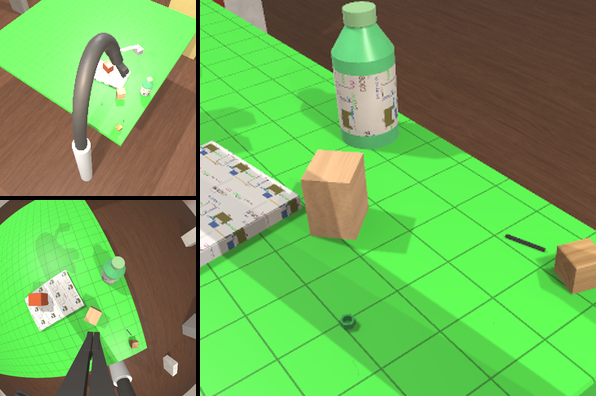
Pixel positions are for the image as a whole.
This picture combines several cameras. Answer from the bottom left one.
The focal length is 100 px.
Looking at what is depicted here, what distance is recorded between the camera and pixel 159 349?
1.037 metres

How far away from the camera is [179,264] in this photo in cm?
106.5

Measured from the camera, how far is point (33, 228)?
1.051 ft

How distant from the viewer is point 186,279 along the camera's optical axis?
1068 mm

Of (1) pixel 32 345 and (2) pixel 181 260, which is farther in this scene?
(2) pixel 181 260

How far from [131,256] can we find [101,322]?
100.2 cm

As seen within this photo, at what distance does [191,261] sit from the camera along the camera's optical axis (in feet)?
3.551

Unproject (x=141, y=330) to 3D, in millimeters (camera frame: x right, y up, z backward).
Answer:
(168, -129, -332)

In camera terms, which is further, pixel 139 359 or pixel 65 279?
pixel 139 359

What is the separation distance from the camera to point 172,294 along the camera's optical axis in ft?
3.449

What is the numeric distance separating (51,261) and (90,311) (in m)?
0.242

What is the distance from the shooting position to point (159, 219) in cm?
106.8

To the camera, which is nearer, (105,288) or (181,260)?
(105,288)

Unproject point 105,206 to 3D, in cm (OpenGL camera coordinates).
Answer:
(8.5, 147.5, -103.6)

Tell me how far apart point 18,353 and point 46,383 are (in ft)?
4.539

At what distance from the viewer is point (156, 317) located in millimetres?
1038

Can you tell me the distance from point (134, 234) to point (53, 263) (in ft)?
4.025
